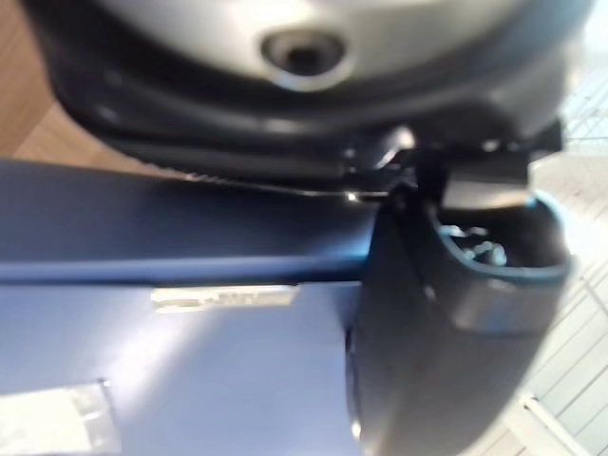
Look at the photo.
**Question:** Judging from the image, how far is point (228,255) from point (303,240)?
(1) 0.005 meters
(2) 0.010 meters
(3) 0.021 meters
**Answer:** 3

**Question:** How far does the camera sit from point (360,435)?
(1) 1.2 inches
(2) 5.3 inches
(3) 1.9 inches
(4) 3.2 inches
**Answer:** 4

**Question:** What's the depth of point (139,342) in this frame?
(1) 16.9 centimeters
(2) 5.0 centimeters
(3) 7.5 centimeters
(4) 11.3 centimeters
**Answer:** 3

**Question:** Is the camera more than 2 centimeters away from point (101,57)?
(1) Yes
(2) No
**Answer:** 1

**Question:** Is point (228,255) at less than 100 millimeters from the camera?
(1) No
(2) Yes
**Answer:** 2

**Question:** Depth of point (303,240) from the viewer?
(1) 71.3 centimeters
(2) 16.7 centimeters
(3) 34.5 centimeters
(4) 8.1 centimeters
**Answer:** 4

